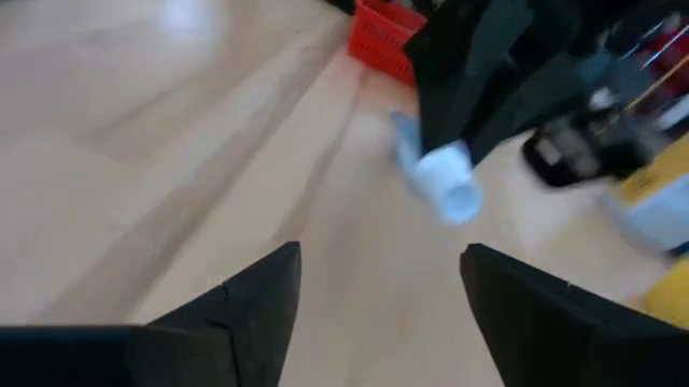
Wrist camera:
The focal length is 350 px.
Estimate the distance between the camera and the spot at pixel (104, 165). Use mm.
177 millimetres.
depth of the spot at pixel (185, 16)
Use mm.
317 millimetres.
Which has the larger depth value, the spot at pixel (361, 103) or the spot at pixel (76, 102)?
The spot at pixel (361, 103).
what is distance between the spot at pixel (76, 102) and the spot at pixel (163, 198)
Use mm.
82 millimetres.
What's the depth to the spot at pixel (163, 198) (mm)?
178 millimetres.
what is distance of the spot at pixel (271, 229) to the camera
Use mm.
195 millimetres.
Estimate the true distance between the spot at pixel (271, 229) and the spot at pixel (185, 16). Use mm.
244 millimetres.
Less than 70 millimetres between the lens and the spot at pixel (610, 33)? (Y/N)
N.
